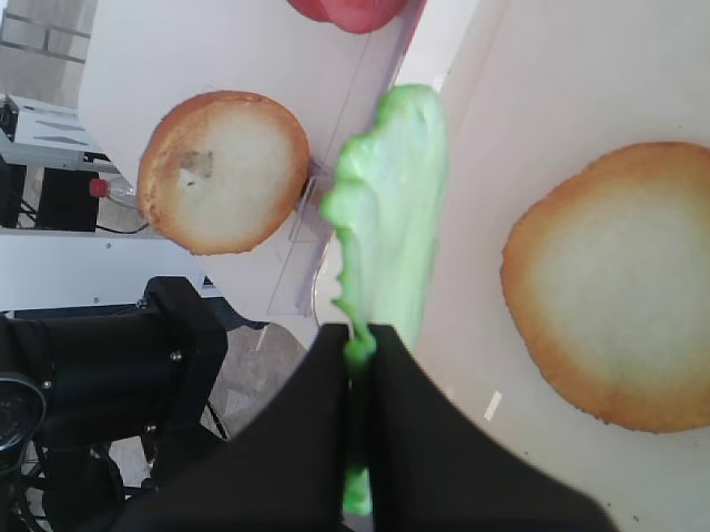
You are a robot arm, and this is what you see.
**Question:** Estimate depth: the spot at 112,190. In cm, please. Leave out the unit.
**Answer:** 100.7

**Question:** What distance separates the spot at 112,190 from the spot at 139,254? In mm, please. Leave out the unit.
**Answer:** 138

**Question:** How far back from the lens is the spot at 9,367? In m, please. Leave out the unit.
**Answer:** 0.346

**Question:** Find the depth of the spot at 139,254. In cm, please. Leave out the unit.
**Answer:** 97.4

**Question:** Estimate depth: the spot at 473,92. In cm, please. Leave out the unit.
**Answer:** 25.6

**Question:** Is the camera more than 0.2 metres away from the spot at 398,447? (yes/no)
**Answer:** no

